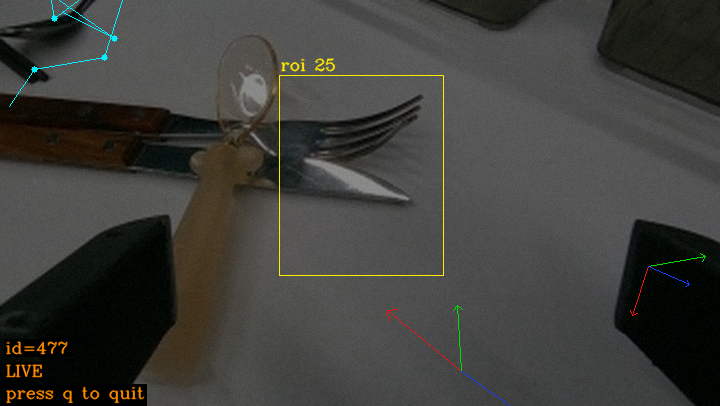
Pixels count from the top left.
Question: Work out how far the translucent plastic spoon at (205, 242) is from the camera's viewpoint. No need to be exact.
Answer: 6 inches.

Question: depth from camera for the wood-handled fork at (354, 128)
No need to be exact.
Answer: 7 inches.

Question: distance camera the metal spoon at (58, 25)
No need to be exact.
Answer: 10 inches.

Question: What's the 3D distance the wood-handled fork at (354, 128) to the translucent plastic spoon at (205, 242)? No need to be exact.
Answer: 3 inches.

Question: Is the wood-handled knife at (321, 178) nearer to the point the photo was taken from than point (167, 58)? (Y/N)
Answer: Y.

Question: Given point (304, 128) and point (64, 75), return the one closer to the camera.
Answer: Point (304, 128).

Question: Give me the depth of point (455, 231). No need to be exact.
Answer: 6 inches.

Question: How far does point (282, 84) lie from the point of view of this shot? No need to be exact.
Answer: 8 inches.

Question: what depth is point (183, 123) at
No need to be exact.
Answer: 7 inches.

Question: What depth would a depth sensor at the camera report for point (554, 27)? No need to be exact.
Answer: 8 inches.

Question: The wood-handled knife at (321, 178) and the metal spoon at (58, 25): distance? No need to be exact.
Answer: 8 inches.

